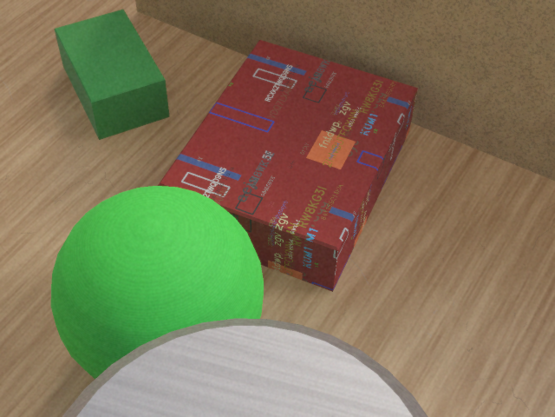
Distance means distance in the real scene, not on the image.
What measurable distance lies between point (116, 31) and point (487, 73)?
15.1 centimetres

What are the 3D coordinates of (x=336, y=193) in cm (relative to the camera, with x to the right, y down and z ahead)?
(2.0, -0.5, 29.0)

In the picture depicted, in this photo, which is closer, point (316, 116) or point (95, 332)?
point (95, 332)

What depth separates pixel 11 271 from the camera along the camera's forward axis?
0.981ft

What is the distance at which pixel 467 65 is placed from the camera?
31.2cm

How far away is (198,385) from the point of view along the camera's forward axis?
15.2 centimetres

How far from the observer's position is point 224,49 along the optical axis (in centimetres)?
37.4

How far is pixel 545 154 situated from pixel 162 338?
0.209m

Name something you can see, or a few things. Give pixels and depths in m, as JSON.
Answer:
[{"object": "block", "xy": [113, 73], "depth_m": 0.332}]

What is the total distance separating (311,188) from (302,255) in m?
0.024

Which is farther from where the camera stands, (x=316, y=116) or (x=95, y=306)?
(x=316, y=116)

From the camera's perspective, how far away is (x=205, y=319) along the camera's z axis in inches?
9.05

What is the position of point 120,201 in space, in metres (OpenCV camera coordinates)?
(-0.045, -0.002, 0.242)

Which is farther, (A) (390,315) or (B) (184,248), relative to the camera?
(A) (390,315)

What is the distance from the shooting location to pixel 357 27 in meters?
0.327

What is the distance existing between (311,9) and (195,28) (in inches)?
2.63

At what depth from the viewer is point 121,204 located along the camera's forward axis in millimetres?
241

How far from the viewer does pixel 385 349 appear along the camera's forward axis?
0.924 ft
